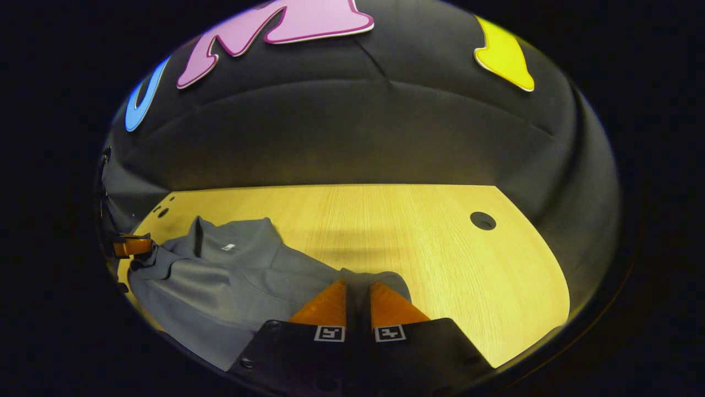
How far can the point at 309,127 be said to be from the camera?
10.10 inches

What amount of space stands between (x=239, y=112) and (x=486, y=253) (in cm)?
46.8

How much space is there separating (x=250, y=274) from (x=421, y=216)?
10.71 inches

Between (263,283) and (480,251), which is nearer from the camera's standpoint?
(263,283)

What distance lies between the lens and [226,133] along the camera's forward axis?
0.25 meters

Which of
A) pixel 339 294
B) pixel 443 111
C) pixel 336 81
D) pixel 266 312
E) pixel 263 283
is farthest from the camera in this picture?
pixel 443 111

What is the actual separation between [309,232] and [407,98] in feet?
0.91

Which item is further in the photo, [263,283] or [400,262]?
[400,262]

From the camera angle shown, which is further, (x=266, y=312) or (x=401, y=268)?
(x=401, y=268)

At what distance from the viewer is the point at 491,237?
219mm

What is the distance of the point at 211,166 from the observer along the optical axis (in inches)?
12.24

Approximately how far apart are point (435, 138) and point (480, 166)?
0.15 metres

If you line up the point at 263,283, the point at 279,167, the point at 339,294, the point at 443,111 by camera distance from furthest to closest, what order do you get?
the point at 279,167 → the point at 443,111 → the point at 263,283 → the point at 339,294

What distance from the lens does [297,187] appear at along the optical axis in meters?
0.37

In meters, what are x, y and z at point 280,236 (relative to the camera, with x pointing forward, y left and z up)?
(0.254, 0.114, -0.058)

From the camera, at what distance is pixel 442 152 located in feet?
0.95

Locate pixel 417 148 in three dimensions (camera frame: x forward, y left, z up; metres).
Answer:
(0.287, -0.115, 0.112)

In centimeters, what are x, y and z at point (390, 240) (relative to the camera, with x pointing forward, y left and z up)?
(24.3, -5.3, -5.9)

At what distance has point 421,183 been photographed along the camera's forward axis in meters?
0.36

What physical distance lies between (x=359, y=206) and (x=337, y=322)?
24.8cm

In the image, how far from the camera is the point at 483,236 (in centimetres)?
22.3

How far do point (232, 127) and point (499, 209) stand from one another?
1.828 ft

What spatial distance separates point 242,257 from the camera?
19.3cm
